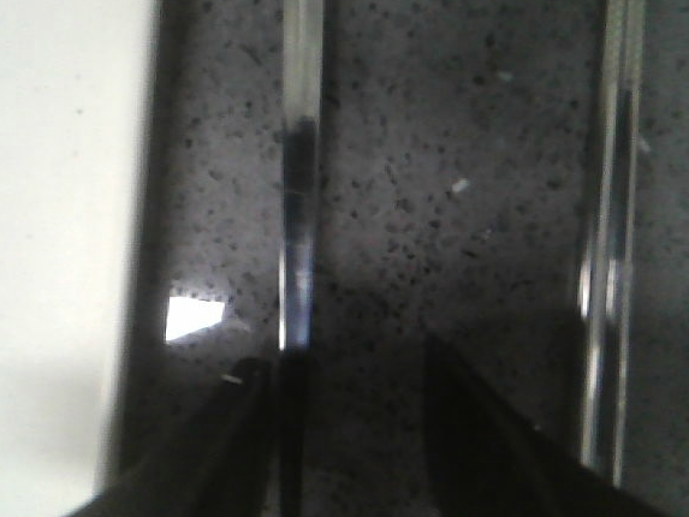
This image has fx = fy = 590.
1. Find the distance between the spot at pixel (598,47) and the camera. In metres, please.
0.123 metres
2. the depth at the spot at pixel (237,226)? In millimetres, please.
125 millimetres
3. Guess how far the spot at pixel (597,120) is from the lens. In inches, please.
4.9 inches
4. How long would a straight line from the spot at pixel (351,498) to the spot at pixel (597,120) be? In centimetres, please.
9.6 centimetres
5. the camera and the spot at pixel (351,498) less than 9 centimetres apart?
No
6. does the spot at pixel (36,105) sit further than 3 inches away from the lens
Yes
